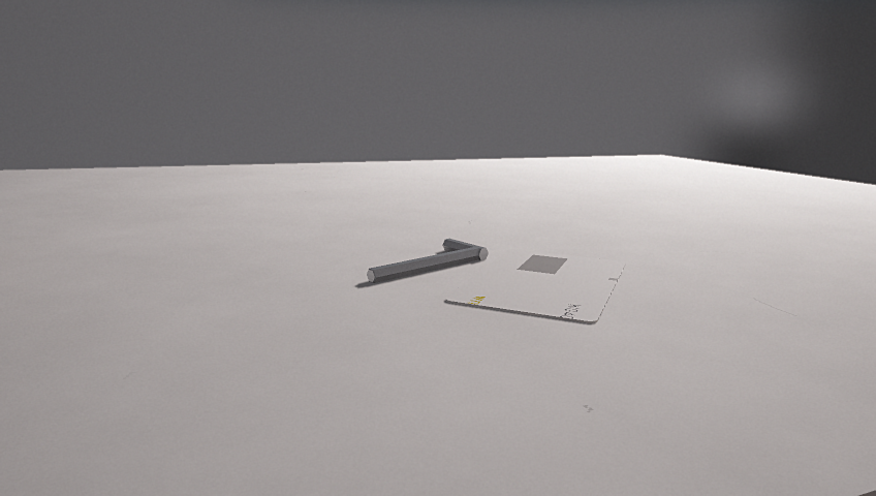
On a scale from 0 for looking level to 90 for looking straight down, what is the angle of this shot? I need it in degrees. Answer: 14
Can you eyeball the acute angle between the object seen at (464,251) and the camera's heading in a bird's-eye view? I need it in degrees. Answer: 48
